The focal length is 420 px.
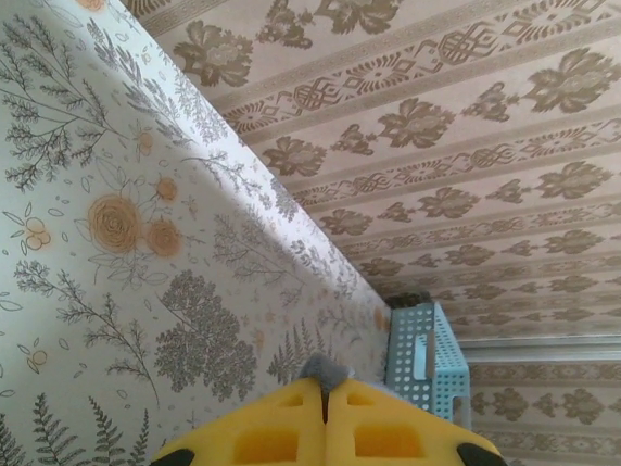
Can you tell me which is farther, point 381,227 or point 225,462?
point 381,227

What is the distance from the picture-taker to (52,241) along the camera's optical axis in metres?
0.242

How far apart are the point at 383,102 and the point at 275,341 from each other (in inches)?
10.01

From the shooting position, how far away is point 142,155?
1.019ft

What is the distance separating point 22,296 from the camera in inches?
8.80

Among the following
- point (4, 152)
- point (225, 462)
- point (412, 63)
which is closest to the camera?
point (225, 462)

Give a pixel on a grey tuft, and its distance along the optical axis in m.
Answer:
(326, 369), 0.090 m

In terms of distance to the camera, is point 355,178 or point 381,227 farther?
point 381,227

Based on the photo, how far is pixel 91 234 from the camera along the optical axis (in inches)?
10.42

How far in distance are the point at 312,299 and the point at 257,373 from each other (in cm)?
13.5

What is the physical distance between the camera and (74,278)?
0.250 m

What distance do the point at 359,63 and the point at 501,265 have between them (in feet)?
1.374

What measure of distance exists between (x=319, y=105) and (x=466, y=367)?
715mm

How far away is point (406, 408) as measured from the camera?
0.075 m

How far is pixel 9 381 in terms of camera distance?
211 millimetres

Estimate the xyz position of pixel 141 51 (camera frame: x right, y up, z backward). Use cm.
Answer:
(-12.8, 13.8, -32.4)

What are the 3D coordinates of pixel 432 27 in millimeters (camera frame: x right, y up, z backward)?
(94, 157, -325)

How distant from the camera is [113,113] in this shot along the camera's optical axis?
29.3 cm
